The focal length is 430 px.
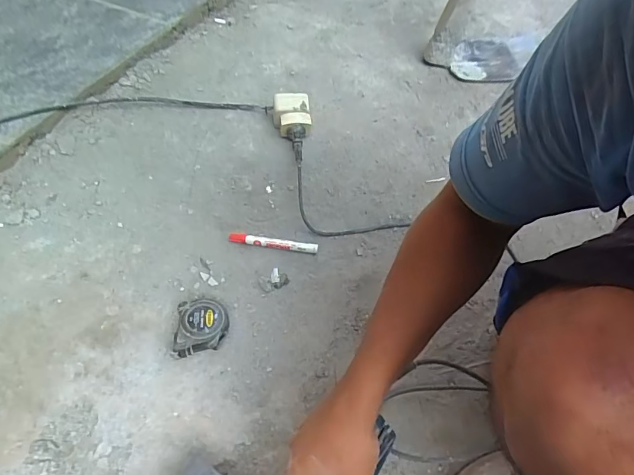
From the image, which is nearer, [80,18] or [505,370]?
[505,370]

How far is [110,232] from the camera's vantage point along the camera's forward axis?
71.2cm

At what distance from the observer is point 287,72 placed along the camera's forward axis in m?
0.93

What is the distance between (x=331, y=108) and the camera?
35.01 inches

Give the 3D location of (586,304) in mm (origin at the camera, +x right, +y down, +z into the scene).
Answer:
(141, 35, 223)

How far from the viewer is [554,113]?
0.847 feet

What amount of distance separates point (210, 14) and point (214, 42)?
113mm

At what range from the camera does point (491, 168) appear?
12.80 inches

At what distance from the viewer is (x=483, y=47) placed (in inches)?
40.83

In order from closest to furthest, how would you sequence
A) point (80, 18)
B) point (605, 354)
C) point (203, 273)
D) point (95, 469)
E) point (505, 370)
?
point (605, 354), point (505, 370), point (95, 469), point (203, 273), point (80, 18)

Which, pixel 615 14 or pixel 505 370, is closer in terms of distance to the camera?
pixel 615 14

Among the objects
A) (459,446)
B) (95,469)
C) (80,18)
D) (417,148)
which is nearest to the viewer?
(95,469)

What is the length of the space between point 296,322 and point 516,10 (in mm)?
1090

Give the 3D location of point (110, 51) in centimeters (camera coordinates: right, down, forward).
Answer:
(-44.2, -39.8, 91.7)

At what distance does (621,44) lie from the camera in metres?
0.21

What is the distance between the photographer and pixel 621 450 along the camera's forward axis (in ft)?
0.62

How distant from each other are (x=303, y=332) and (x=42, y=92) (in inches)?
27.61

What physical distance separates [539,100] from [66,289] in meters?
0.66

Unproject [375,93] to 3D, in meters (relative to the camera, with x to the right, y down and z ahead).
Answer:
(0.125, -0.310, 0.922)

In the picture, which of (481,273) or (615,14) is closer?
(615,14)

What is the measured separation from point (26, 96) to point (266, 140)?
477mm

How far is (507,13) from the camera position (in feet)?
3.80

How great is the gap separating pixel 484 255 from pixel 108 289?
1.782 ft
